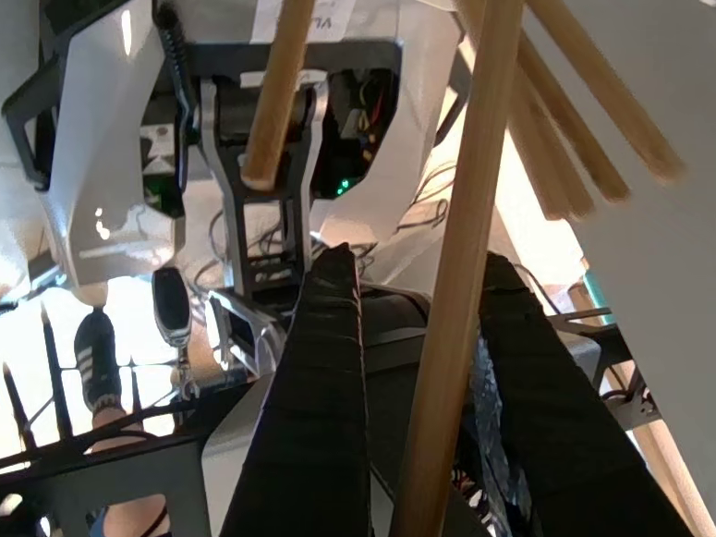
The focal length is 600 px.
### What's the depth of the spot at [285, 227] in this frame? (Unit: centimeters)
I'd estimate 89.2cm.

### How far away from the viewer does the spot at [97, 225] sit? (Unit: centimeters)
Somewhere near 82.9cm.

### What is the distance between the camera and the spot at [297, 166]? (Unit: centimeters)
Its depth is about 83.9cm.

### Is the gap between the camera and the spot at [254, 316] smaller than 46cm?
No

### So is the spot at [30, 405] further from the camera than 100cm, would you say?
Yes

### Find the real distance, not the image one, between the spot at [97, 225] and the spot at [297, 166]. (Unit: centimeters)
About 28.8cm.

